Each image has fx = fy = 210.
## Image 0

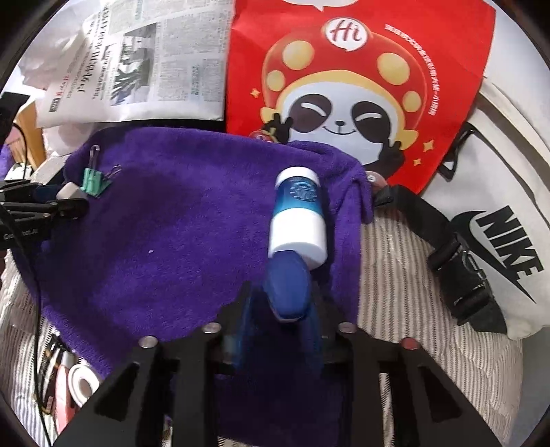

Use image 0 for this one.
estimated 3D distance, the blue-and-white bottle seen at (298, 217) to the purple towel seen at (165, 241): 10 centimetres
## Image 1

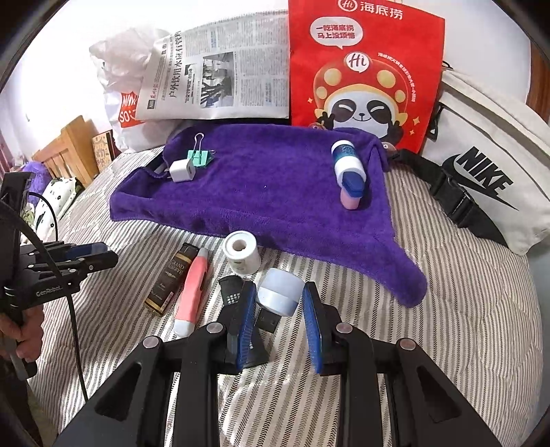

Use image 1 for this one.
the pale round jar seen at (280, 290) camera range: 11 centimetres
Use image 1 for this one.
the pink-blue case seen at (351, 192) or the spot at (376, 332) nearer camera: the spot at (376, 332)
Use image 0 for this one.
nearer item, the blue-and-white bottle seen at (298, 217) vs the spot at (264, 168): the blue-and-white bottle seen at (298, 217)
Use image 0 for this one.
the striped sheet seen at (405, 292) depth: 15 centimetres
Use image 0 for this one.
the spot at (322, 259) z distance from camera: 12 centimetres
